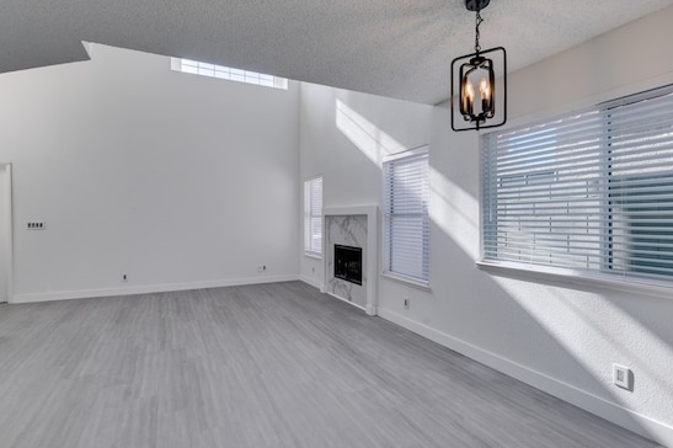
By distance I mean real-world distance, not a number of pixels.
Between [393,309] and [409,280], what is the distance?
57cm

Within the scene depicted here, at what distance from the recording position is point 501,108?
2984mm

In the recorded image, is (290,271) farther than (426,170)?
Yes

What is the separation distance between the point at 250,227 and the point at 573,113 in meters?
5.85

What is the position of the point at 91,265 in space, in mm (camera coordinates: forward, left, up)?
(5945, 4147, -692)

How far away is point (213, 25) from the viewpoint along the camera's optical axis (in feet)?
7.28

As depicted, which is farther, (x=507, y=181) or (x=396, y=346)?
(x=396, y=346)

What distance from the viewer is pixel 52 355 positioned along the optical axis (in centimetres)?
353

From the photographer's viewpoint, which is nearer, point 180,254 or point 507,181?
point 507,181

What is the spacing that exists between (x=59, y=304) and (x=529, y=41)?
22.8 feet

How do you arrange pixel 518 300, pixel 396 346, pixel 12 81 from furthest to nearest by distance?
pixel 12 81 > pixel 396 346 > pixel 518 300

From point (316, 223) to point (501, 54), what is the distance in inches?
192

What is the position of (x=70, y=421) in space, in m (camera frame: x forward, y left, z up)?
(2.37, 1.78, -1.32)

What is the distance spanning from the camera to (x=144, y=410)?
2.49m

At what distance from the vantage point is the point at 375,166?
4.87 metres

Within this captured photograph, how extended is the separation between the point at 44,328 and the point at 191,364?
2.52 m

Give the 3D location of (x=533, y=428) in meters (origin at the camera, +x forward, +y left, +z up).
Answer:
(2.21, -1.27, -1.32)

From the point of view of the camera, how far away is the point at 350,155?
5.53 m

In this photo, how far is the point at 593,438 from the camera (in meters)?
2.10

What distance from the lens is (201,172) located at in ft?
21.7

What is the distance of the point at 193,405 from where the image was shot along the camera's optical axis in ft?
8.38

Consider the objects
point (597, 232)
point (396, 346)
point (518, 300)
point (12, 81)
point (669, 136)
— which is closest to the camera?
point (669, 136)

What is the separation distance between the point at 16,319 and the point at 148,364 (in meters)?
2.92
